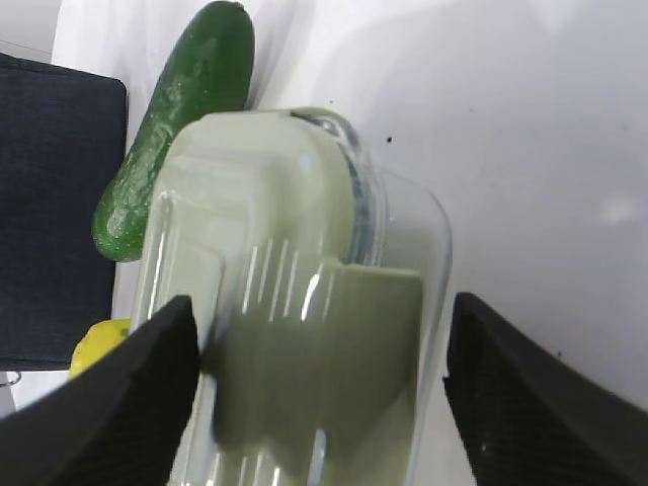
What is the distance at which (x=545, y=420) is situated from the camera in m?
0.074

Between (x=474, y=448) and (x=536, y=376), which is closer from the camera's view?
(x=536, y=376)

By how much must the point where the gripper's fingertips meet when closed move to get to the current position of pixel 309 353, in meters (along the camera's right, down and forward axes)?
(-0.002, 0.001, -0.021)

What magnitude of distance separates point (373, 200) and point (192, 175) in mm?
59

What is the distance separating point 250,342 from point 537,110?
93mm

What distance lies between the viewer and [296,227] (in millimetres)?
106

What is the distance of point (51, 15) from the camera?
34.21 inches

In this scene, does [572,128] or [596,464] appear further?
[572,128]

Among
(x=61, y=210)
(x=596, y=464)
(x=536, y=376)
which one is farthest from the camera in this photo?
(x=61, y=210)

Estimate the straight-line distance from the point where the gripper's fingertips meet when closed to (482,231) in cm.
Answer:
5.4

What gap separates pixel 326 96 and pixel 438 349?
113 mm

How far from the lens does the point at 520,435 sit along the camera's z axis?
0.082 m

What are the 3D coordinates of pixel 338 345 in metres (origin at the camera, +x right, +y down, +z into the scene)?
(0.002, 0.024, 0.100)

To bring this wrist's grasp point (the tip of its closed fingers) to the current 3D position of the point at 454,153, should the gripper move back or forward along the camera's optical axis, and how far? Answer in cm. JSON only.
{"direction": "forward", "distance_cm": 2.9}

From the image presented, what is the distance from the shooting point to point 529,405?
7.9 centimetres

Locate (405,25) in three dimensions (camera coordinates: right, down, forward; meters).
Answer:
(0.027, -0.069, 0.173)

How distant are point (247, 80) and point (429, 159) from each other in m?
0.114

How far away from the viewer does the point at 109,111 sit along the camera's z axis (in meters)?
0.406

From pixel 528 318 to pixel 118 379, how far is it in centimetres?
9.5

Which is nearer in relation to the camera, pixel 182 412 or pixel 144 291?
pixel 182 412

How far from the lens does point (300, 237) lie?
10.5 cm

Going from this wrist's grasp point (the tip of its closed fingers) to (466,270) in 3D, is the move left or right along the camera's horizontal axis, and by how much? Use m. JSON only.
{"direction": "right", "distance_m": 0.041}

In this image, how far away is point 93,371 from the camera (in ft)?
0.275

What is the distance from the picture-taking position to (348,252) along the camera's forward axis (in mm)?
104

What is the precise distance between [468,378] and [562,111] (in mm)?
70

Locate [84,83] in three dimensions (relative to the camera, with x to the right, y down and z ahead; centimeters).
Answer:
(-19.7, -11.5, 40.8)

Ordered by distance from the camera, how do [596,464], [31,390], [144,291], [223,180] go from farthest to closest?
[31,390]
[144,291]
[223,180]
[596,464]
